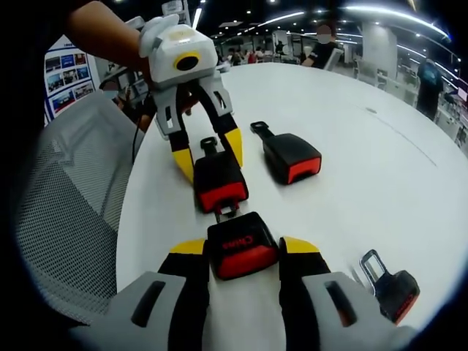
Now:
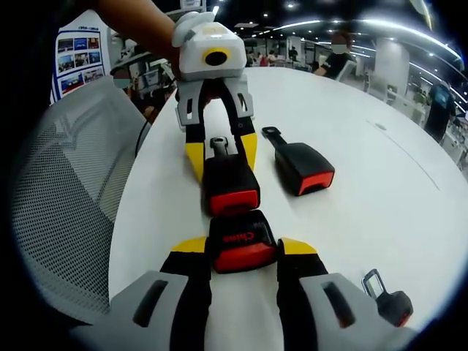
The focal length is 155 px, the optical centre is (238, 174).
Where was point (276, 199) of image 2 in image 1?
[266, 190]
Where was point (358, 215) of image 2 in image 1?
[352, 198]
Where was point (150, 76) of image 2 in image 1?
[140, 85]
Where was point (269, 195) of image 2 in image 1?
[259, 187]
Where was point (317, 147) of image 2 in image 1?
[306, 136]
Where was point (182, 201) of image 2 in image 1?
[178, 201]
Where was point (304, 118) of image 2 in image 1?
[292, 110]
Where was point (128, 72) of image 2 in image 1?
[117, 84]
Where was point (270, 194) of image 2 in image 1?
[261, 186]
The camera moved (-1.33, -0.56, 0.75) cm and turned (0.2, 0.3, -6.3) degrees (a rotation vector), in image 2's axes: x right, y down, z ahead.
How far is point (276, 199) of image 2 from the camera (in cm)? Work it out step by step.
Same point in image 1: (266, 190)
Lens distortion: small
Corrected for the turn = (266, 190) rotated by (-0.2, -0.3, 6.3) degrees = (263, 193)
Parallax in x = 263 − 276 = -13 px
Pixels from centre = 263 − 238 = 25 px
Depth = (focal length × move right − pixels from centre × move ahead) ÷ parallax = (155 × (-1.33) − 25 × 0.75) ÷ (-13) = (-206.15 − 18.75) ÷ (-13) = -224.9 ÷ (-13) = 17.3 cm
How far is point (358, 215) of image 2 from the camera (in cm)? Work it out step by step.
Same point in image 1: (352, 198)
Lens distortion: too large to triangulate
Estimated depth ≈ 13.6 cm
